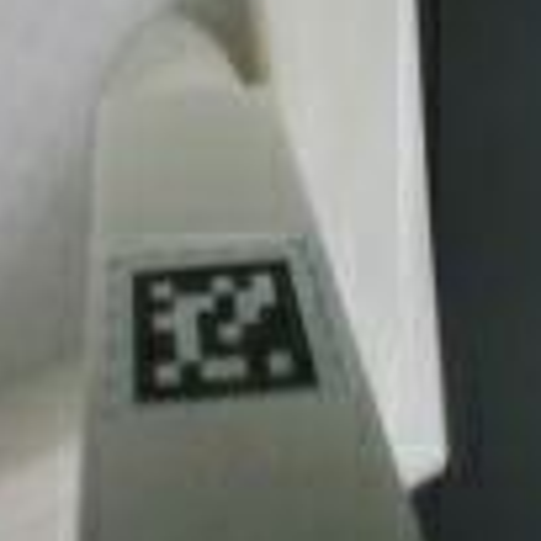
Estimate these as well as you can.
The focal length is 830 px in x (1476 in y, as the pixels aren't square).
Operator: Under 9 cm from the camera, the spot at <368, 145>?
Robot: no
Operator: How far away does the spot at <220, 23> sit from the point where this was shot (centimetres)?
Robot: Depth: 17.5 cm.
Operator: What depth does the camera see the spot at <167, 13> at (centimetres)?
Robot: 17.3 cm from the camera.
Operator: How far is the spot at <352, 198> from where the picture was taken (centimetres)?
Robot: Roughly 16.3 cm.
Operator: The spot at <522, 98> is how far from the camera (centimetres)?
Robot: It's 19.6 cm away.
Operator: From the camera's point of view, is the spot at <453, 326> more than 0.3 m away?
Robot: no
